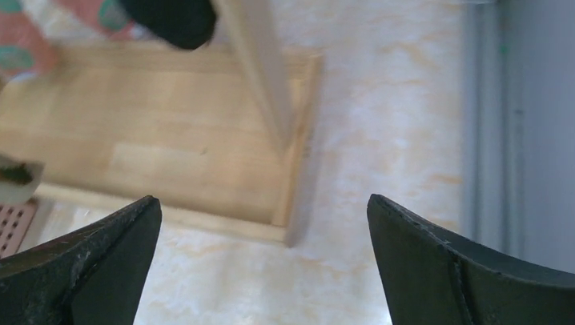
1. the depth at the surface at (424, 86)? Roughly is fine.
~44 cm
2. How far does the camera sit from the surface at (289, 264)? Roughly is fine.
~39 cm
3. Distance of the surface at (397, 223) from camera < 20 cm?
yes
4. Is the surface at (442, 264) or the surface at (53, 118) the nearer one?
the surface at (442, 264)
5. How far into the scene is the surface at (440, 158), counting from the camera? Roughly is fine.
~40 cm
6. So how far away from us is the surface at (394, 17) in this picture? Roughly is fine.
~48 cm
